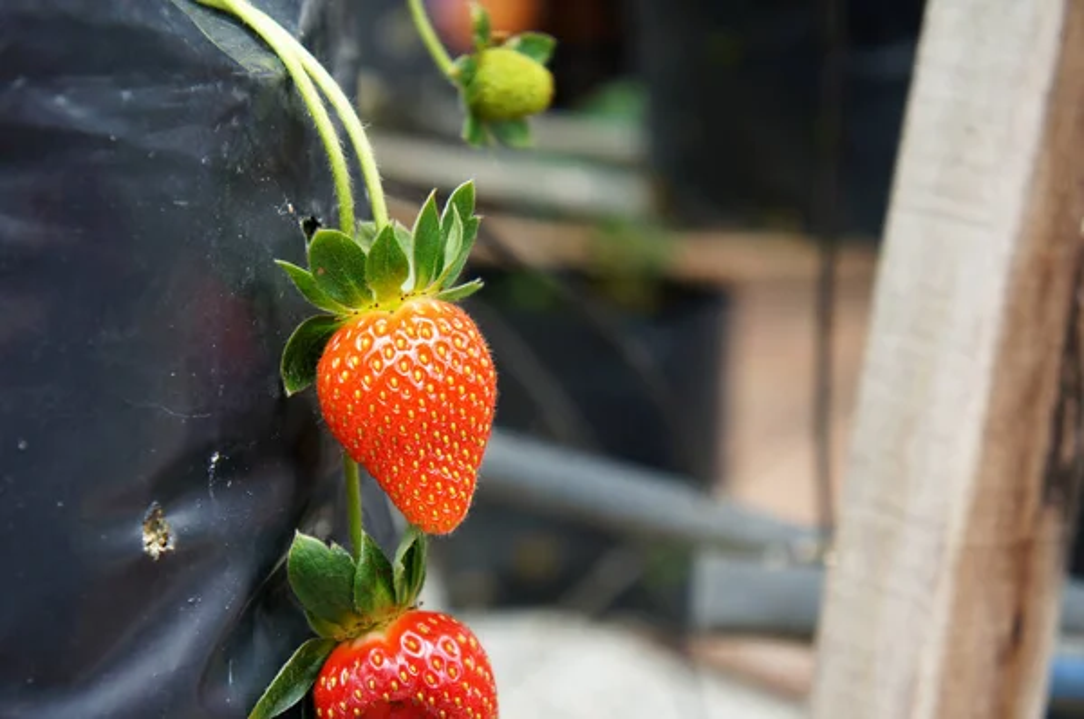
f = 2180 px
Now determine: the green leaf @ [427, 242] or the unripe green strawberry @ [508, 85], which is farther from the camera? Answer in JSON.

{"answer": "unripe green strawberry"}

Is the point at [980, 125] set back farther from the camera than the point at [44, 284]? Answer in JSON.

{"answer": true}

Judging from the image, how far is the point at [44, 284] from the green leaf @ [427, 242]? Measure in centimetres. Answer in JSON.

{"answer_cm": 6.9}

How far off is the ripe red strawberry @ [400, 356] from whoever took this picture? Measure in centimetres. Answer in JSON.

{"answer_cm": 38.5}

